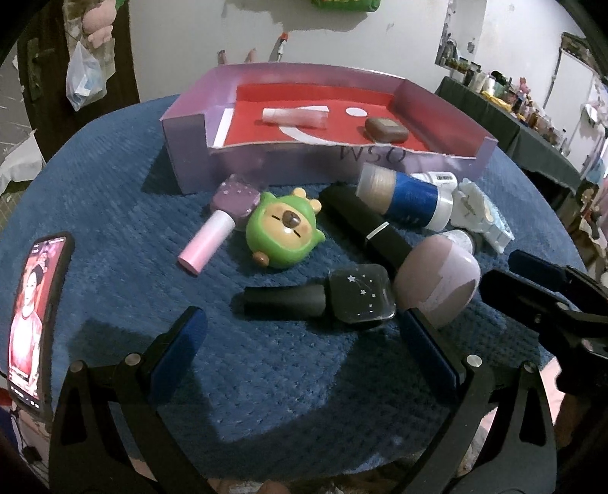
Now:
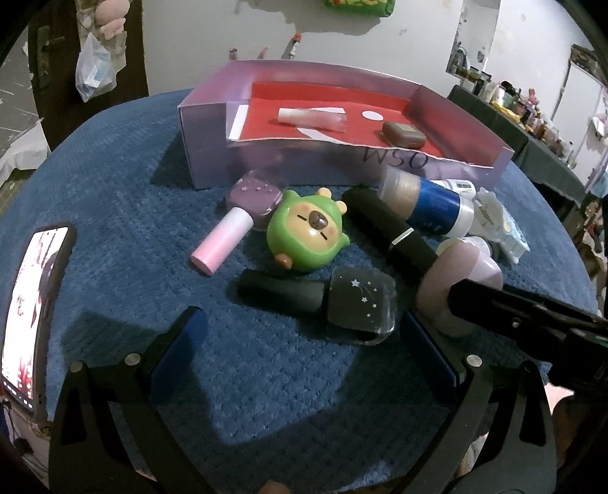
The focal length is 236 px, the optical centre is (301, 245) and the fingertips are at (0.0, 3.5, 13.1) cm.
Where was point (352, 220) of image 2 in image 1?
[329, 217]
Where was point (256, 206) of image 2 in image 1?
[237, 208]
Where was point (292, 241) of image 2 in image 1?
[267, 240]
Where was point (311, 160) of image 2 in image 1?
[290, 161]
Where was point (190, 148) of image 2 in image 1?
[174, 158]
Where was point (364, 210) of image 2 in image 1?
[338, 207]
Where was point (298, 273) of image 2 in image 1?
[275, 270]
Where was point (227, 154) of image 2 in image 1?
[210, 161]
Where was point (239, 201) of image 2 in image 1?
[221, 205]
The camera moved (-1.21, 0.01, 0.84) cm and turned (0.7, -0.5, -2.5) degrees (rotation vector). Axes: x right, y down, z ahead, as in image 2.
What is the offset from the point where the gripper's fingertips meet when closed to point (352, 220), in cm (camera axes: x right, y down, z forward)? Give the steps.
Match in image 1: (329, 217)
Lens distortion: small
Without the rotation = (329, 217) rotated by (-0.7, 0.5, 2.5) degrees = (332, 221)
Shift in x = 332 - 352 = -20 px
Pixels from centre = 332 - 301 = 31 px
Depth = (focal length * move right - pixels from centre * move ahead) / shift = (236 * (-1.21) - 31 * 0.84) / (-20) = (-285.56 - 26.04) / (-20) = -311.6 / (-20) = 15.6 cm
Right of the camera = (x - centre x) * depth / focal length = (352 - 301) * 15.6 / 236 = 3.4 cm
Down from the camera = (y - centre y) * depth / focal length = (220 - 245) * 15.6 / 236 = -1.7 cm
From the fingertips = (right, down, depth) - fingertips = (3.4, -1.7, 15.6) - (0.0, 3.5, 13.1) = (3.4, -5.2, 2.5) cm
Between the fingers? no
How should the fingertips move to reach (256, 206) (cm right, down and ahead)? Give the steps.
Match in image 1: (237, 208)
Lens distortion: too large to triangulate
Depth by eye ~ 14.0 cm
Right of the camera ~ -2.8 cm
Down from the camera ~ -2.4 cm
From the fingertips = (right, down, depth) - fingertips = (-2.8, -2.4, 14.0) - (0.0, 3.5, 13.1) = (-2.8, -5.9, 0.9) cm
Between the fingers? no
